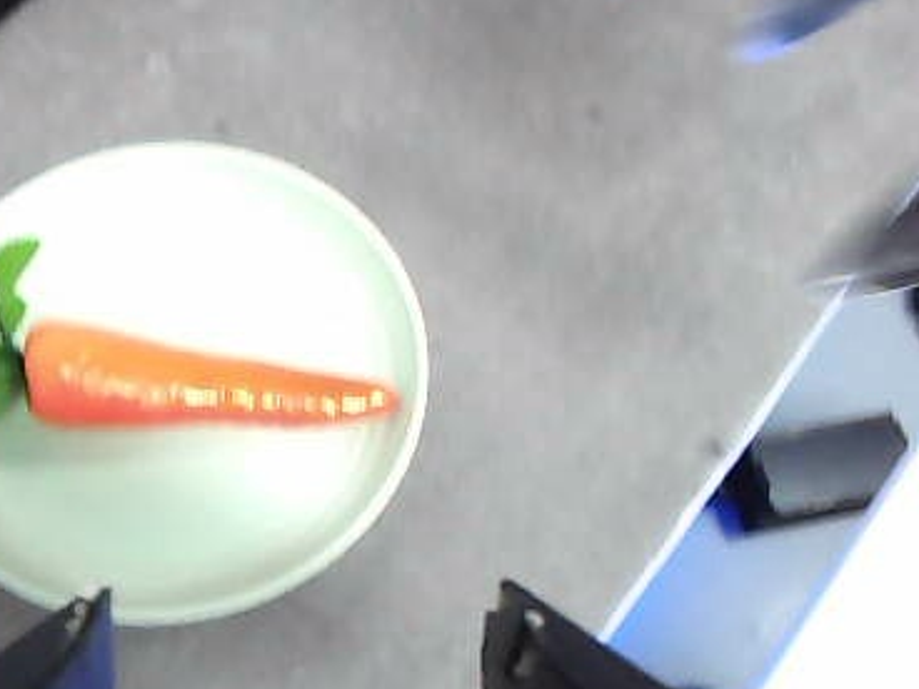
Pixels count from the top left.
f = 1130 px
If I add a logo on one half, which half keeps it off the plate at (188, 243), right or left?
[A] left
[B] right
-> B
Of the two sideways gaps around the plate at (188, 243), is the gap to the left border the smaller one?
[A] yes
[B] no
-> A
